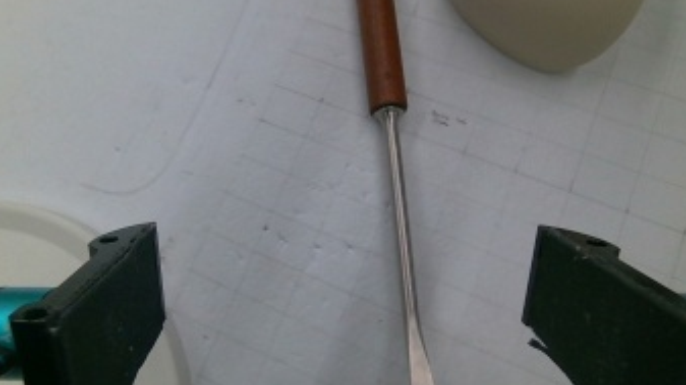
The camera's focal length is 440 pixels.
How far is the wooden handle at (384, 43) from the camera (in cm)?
19.4
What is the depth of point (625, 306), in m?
0.07
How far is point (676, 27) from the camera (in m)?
0.20
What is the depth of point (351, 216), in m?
0.20
